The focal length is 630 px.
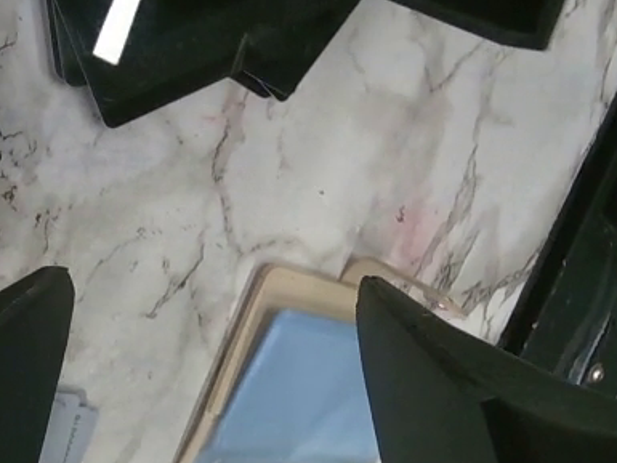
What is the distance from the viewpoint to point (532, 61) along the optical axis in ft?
0.927

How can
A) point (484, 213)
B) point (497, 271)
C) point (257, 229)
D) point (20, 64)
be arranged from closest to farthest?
point (20, 64) → point (257, 229) → point (484, 213) → point (497, 271)

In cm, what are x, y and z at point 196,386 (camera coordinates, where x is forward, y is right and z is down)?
(22.4, -4.0, 5.6)

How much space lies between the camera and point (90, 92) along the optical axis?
168 mm

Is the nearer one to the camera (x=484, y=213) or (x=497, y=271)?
(x=484, y=213)

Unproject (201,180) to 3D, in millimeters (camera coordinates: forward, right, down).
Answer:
(199, -35, -16)

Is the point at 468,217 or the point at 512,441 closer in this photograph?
the point at 512,441

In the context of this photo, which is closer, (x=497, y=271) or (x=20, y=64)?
(x=20, y=64)

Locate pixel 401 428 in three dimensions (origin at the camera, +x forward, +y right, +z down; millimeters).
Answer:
(114, 16, 35)

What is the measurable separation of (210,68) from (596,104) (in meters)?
0.221

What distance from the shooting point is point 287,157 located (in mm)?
218

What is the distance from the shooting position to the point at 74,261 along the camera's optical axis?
18.1 cm

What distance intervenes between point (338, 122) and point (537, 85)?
114 millimetres

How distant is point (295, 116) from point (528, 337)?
211mm

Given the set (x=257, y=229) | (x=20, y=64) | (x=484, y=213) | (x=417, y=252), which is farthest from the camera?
(x=484, y=213)

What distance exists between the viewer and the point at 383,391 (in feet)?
0.416

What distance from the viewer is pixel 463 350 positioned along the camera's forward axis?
10.0cm

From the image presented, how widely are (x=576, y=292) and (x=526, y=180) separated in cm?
9.8

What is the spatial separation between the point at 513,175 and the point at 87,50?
20.8 centimetres

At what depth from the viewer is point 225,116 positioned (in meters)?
0.197

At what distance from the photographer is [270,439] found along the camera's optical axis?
0.244 meters

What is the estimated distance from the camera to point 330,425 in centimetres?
26.2

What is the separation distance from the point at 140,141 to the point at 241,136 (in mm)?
35
